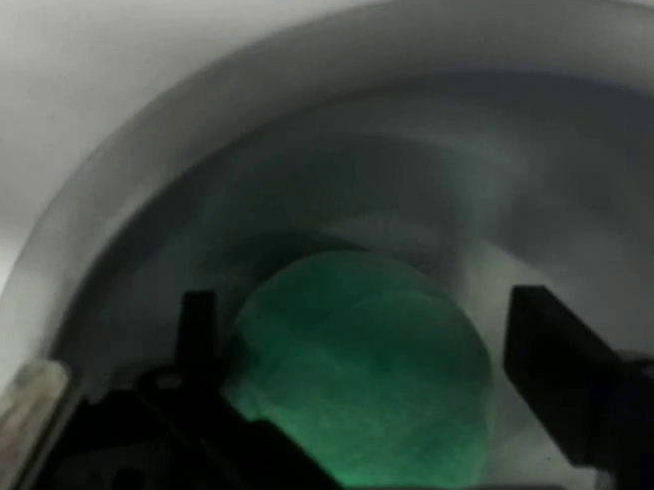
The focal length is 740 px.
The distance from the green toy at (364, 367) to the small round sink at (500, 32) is 6cm.
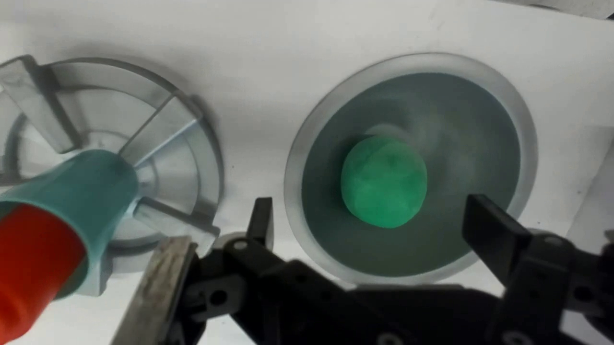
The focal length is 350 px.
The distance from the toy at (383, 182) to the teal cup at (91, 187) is 16cm.
